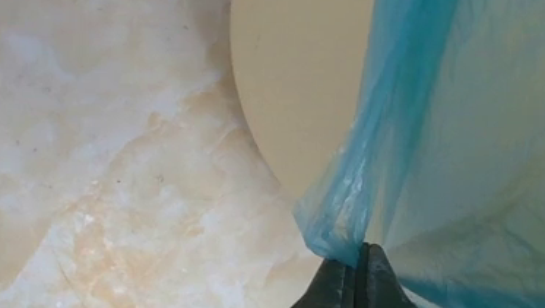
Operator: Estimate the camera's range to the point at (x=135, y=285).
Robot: It's roughly 28.6 centimetres from the lens.
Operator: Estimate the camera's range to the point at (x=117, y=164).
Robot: It's roughly 27.3 centimetres from the lens.
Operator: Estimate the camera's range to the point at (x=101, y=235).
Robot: It's roughly 27.6 centimetres from the lens.
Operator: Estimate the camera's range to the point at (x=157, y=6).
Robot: It's roughly 26.7 centimetres from the lens.
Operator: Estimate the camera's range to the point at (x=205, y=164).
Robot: It's roughly 28.7 centimetres from the lens.
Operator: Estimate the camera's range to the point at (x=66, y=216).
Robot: It's roughly 27.0 centimetres from the lens.
